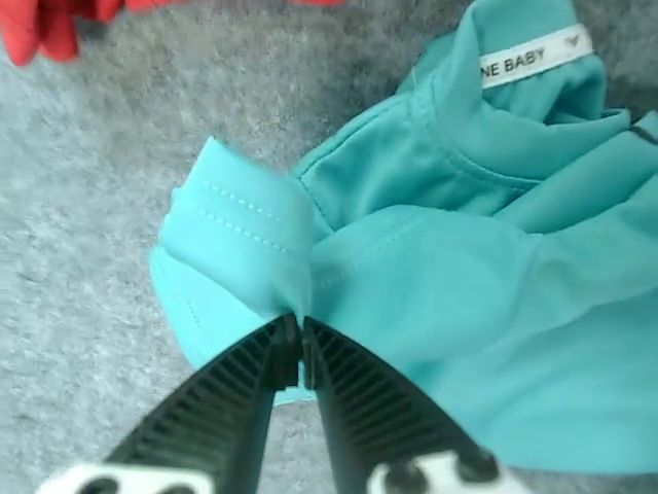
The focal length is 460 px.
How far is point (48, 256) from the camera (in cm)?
22.6
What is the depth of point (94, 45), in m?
0.197
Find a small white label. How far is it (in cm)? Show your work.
Location: (524, 61)
Opposite edges: (530, 41), (540, 72)
Size in the image = √((540 - 530)² + (72 - 41)²) = 33 px
Real size ≈ 1.2 cm
Distance = focal length · real size / size in the image = 460 · 1.2 / 33 = 16.7 cm
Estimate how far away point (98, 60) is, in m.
0.199
